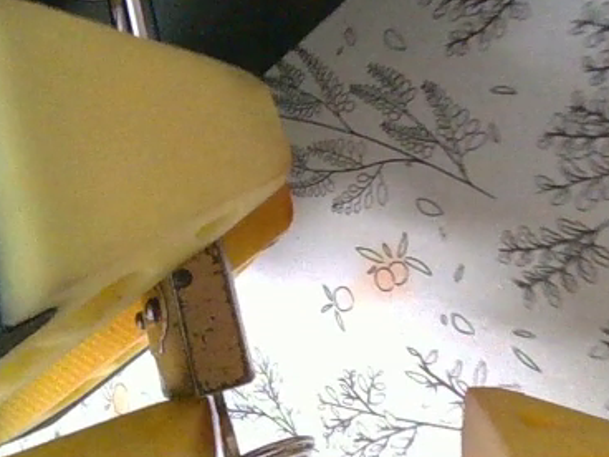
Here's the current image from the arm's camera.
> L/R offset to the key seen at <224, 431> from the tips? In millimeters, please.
16 mm left
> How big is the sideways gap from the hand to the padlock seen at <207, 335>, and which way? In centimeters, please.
1.7 cm left
